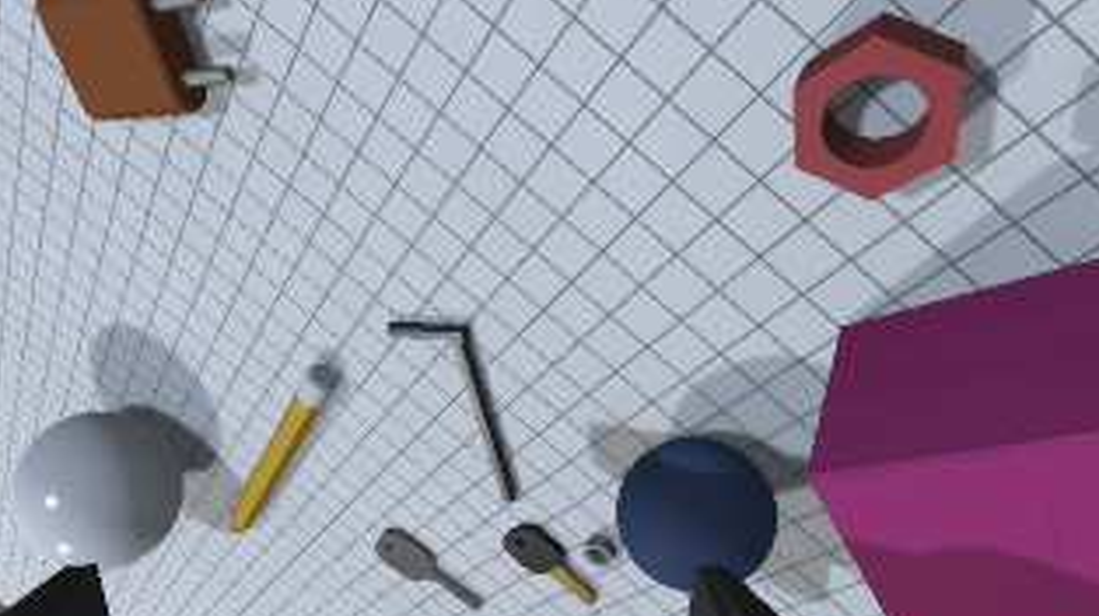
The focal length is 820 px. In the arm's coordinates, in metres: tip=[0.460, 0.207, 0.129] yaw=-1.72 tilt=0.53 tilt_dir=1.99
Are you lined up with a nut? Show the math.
Nut: at (904, 148)
Going straight down, the gripper lands at: (582, 300)
Gap right in the picture ≈ 0.057 m
Gap up in the picture ≈ 0.058 m
Picture right, in the arm's axes = (cos(yaw), sin(yaw)) = (cos(-1.72), sin(-1.72)) = (-0.149, -0.989)
Picture up, in the arm's axes = (-sin(yaw), cos(yaw)) = (0.989, -0.149)
Move = gap right × picture right + gap up × picture up = 0.057 × (-0.149, -0.989) + 0.058 × (0.989, -0.149) = (0.049, -0.065) m
Target = tip + move = (0.460, 0.207) + (0.049, -0.065) = (0.509, 0.142) m
Distance to move = √(0.049² + (-0.065)²) = 0.081 m
Lined up (within 0.02 m)? 0.081 ≥ 0.02, so no
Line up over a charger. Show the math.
Charger: at (127, 43)
Going straight down, the gripper lands at: (582, 300)
Gap right in the picture ≈ -0.124 m
Gap up in the picture ≈ 0.050 m
Picture right, in the arm's axes = (cos(yaw), sin(yaw)) = (cos(-1.72), sin(-1.72)) = (-0.149, -0.989)
Picture up, in the arm's axes = (-sin(yaw), cos(yaw)) = (0.989, -0.149)
Move = gap right × picture right + gap up × picture up = -0.124 × (-0.149, -0.989) + 0.050 × (0.989, -0.149) = (0.068, 0.115) m
Target = tip + move = (0.460, 0.207) + (0.068, 0.115) = (0.528, 0.322) m
Distance to move = √(0.068² + 0.115²) = 0.134 m
Lined up before moving (within 0.02 m)? 0.134 ≥ 0.02, so no
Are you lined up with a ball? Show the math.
Ball: at (694, 512)
Going straight down, the gripper lands at: (582, 300)
Gap right in the picture ≈ 0.042 m
Gap up in the picture ≈ -0.026 m
Picture right, in the arm's axes = (cos(yaw), sin(yaw)) = (cos(-1.72), sin(-1.72)) = (-0.149, -0.989)
Picture up, in the arm's axes = (-sin(yaw), cos(yaw)) = (0.989, -0.149)
Move = gap right × picture right + gap up × picture up = 0.042 × (-0.149, -0.989) + (-0.026) × (0.989, -0.149) = (-0.032, -0.038) m
Target = tip + move = (0.460, 0.207) + (-0.032, -0.038) = (0.428, 0.169) m
Distance to move = √((-0.032)² + (-0.038)²) = 0.050 m
Lined up (within 0.02 m)? 0.050 ≥ 0.02, so no
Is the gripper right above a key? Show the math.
Key: at (544, 558)
Going straight down, the gripper lands at: (582, 300)
Gap right in the picture ≈ 0.000 m
Gap up in the picture ≈ -0.106 m
Picture right, in the arm's axes = (cos(yaw), sin(yaw)) = (cos(-1.72), sin(-1.72)) = (-0.149, -0.989)
Picture up, in the arm's axes = (-sin(yaw), cos(yaw)) = (0.989, -0.149)
Move = gap right × picture right + gap up × picture up = 0.000 × (-0.149, -0.989) + (-0.106) × (0.989, -0.149) = (-0.105, 0.016) m
Target = tip + move = (0.460, 0.207) + (-0.105, 0.016) = (0.355, 0.223) m
Distance to move = √((-0.105)² + 0.016²) = 0.106 m
Lined up (within 0.02 m)? 0.106 ≥ 0.02, so no
